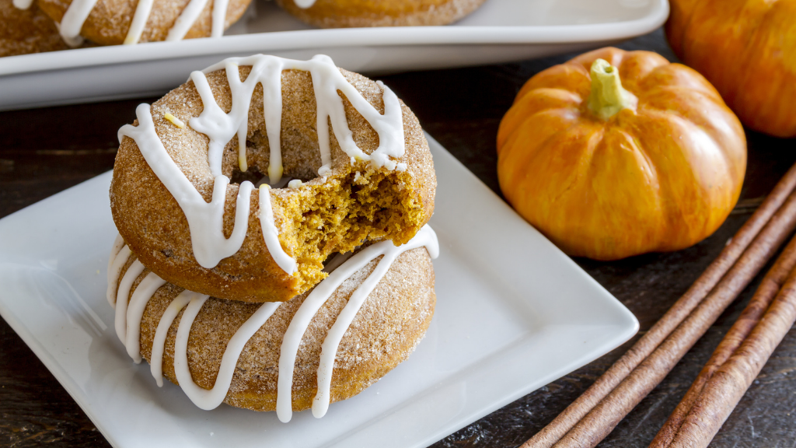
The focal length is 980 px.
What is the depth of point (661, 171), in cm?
28.4
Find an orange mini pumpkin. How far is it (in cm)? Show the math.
Location: (622, 155)
Edges: (497, 146), (743, 165)
Apparent size = sqrt((743 - 497)^2 + (165 - 146)^2) = 247 px
True size ≈ 7.3 cm
Distance from the camera = focal length * true size / apparent size = 980 * 7.3 / 247 = 29.0 cm
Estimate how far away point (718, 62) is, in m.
0.330
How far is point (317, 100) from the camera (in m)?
0.261
